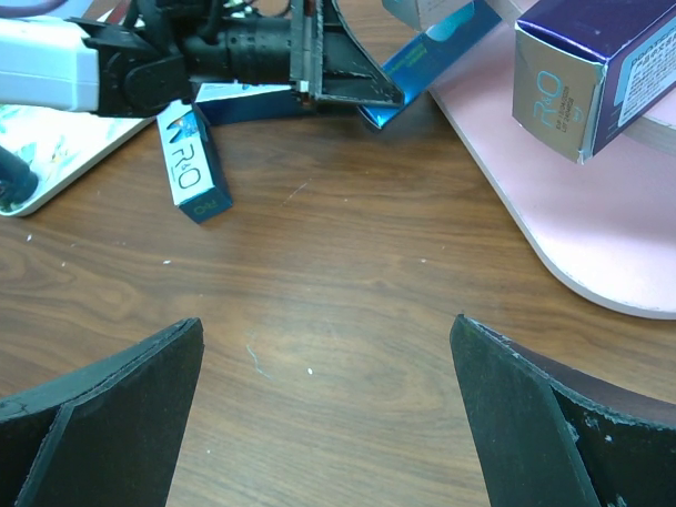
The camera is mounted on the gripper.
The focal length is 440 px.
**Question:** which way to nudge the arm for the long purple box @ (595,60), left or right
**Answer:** Confirmed: right.

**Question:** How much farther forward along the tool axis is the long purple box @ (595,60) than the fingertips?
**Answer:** 64 mm more.

